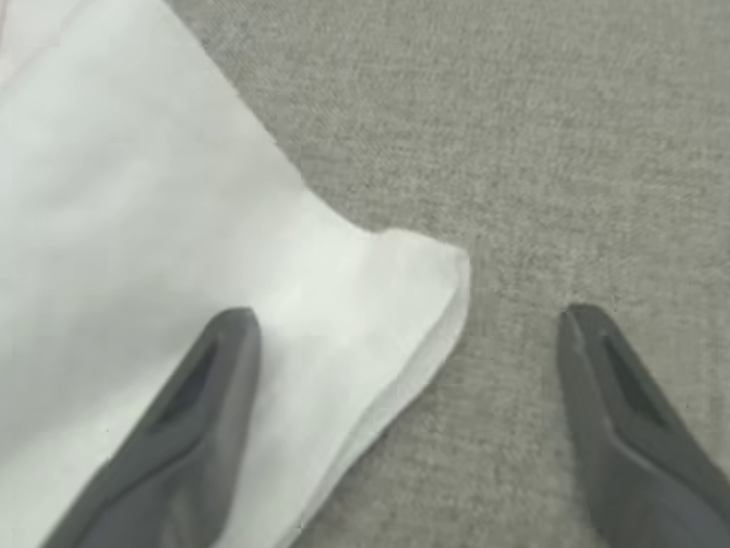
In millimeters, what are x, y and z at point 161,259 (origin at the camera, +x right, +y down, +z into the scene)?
(-28, -2, 104)

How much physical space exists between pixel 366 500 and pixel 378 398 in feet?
0.042

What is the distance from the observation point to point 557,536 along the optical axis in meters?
0.088

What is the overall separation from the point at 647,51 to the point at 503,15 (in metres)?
0.028

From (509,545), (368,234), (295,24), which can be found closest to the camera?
(509,545)

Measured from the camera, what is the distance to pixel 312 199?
116mm

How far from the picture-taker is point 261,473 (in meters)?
0.094

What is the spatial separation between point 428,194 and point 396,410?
3.8 centimetres

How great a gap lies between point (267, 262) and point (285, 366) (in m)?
0.017

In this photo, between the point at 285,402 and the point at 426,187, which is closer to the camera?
the point at 285,402

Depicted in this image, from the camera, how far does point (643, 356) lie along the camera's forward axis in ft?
0.328

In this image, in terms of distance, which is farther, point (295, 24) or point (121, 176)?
point (295, 24)

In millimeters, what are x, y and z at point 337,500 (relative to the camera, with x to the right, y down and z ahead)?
(-3, 28, 93)

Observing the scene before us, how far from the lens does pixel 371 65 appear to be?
0.455 feet

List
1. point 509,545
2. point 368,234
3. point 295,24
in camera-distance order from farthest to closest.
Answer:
point 295,24 → point 368,234 → point 509,545

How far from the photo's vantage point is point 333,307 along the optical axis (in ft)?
0.348

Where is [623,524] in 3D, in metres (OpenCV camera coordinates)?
(0.028, 0.027, 0.081)

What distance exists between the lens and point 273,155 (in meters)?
0.113

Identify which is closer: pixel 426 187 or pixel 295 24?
pixel 426 187

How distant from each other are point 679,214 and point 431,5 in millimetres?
67

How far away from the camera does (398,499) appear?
0.092 m

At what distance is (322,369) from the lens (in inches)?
3.98
